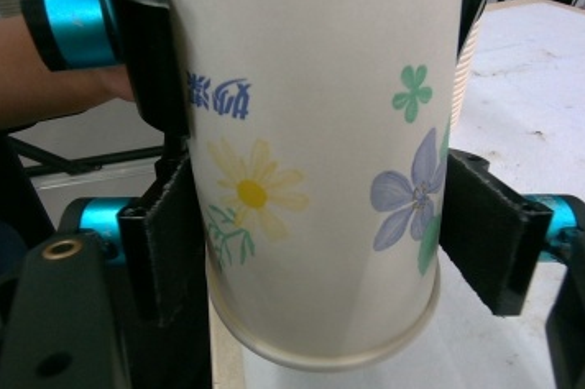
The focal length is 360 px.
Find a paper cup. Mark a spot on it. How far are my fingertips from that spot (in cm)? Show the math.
Where the fingertips would meet: at (317, 212), depth ≈ 11.2 cm
Paper cup: at (319, 160), depth ≈ 6.7 cm
Forward = object depth - fingertip depth = 6.7 - 11.2 = -4.5 cm
Right of the fingertips ≈ -0.3 cm
Down from the fingertips ≈ -1.2 cm
Total distance = sqrt(forward^2 + right^2 + down^2) = sqrt((-4.5)^2 + (-0.3)^2 + (-1.2)^2) = 4.7 cm
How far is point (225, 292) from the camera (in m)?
0.096
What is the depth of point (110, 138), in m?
1.667
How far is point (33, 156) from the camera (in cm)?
140.2
